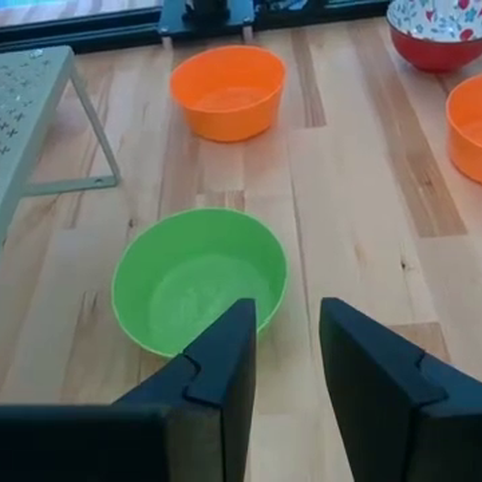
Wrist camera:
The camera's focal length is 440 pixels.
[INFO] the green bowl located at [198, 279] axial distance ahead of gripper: 215 millimeters
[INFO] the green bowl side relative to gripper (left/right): left
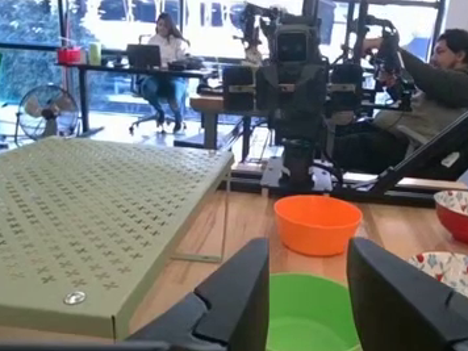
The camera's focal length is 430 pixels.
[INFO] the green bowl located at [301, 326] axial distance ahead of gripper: 234 millimeters
